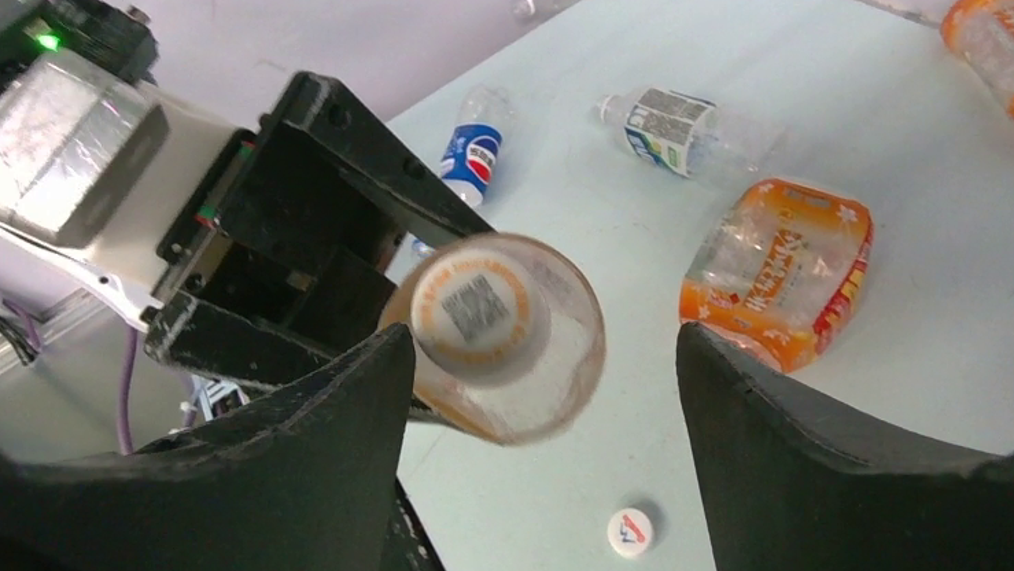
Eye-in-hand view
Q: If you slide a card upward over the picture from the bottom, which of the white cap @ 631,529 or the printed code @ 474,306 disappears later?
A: The printed code
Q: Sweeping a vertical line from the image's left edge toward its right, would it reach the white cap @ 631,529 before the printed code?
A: No
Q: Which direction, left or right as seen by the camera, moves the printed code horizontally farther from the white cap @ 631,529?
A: Left
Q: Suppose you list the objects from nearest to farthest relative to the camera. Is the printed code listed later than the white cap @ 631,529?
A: No
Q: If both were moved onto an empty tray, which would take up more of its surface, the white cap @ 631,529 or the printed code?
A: The white cap
